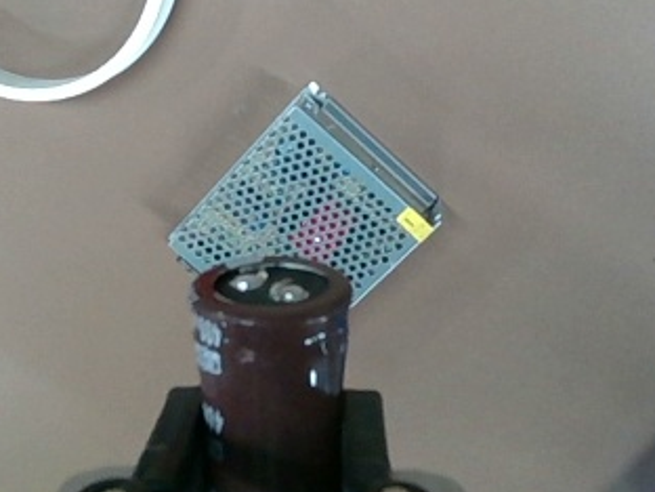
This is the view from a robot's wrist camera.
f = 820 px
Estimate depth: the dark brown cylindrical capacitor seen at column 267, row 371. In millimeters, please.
141 millimeters
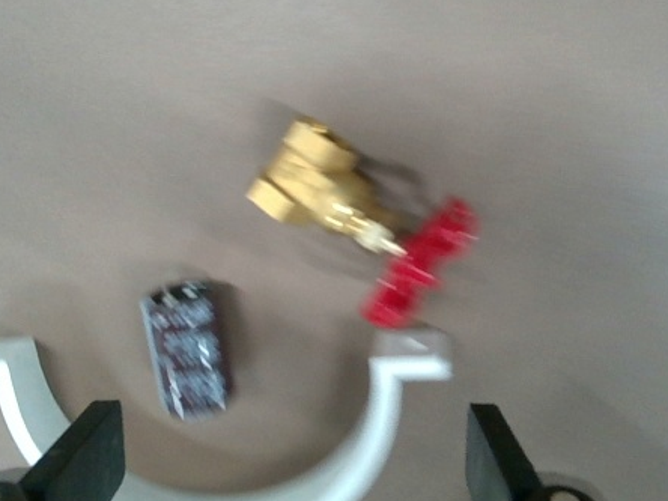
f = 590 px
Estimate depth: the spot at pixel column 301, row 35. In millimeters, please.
206 millimeters
